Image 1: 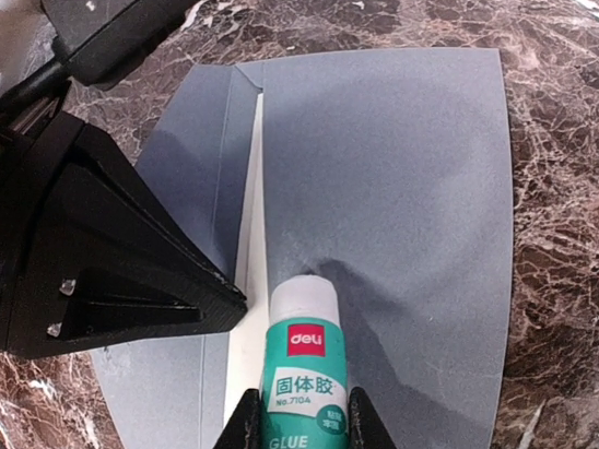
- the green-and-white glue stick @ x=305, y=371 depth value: 8.6 cm.
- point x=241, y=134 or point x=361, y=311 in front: Point x=361, y=311.
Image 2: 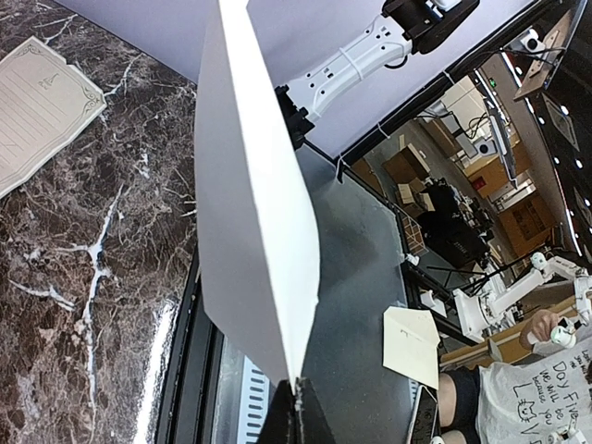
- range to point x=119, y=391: 23.7 cm.
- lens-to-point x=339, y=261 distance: 58.4 cm.
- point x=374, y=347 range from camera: 52.0 cm.
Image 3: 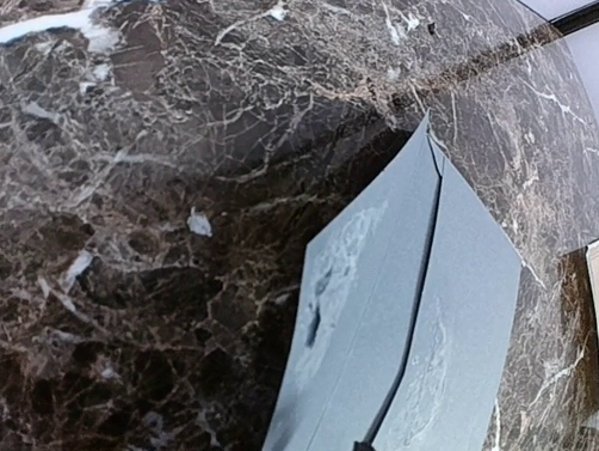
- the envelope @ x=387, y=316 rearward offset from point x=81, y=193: 5.5 cm.
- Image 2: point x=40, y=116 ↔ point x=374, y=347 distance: 62.8 cm.
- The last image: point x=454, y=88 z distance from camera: 22.7 cm.
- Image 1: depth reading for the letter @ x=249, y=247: 13.8 cm.
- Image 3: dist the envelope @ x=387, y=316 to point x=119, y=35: 13.5 cm.
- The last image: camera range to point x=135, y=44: 11.2 cm.
